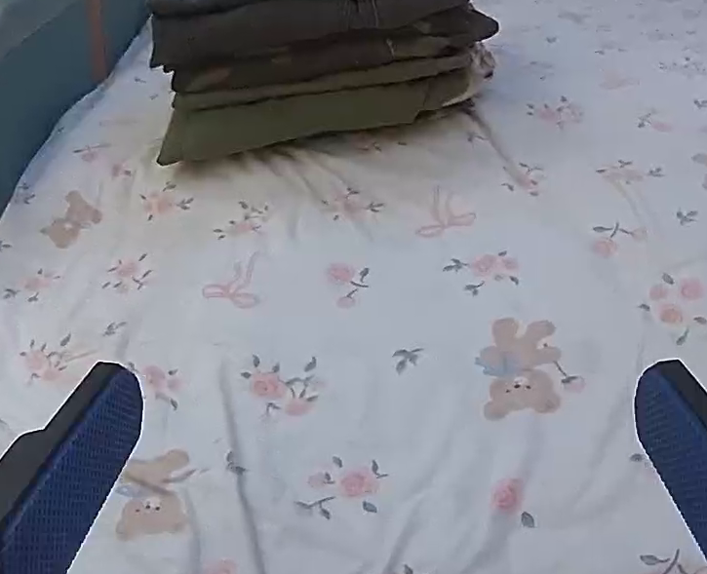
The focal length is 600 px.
Question: Say which is nearer to the lens: point column 610, row 265 or point column 344, row 12.
Answer: point column 610, row 265

Question: Range to point column 212, row 336? A rough figure will do. Don't use digits.
Answer: forty-one centimetres

Question: closest to cam between point column 480, row 243 and point column 529, row 373?
Answer: point column 529, row 373

Question: Where along the depth axis is point column 474, row 176, counting from the camera? A rough figure will do. Don't use digits.
Answer: forty-nine centimetres

Question: How much distance separates the camera from point column 687, row 194? A rough figure will do. Don't use digits.
Answer: forty-two centimetres

Question: Any idea how far point column 610, row 265 is from point column 529, row 373? A rough figure will do. Don't use digits.
Answer: eleven centimetres

Question: Find the real distance, not the image one, between point column 474, row 176 and point column 344, row 12. A rough figure will do. Don't use digits.
Answer: eighteen centimetres

Question: need distance point column 480, row 243 to point column 212, row 336
A rough figure will do. Don't use digits.
Answer: twenty centimetres

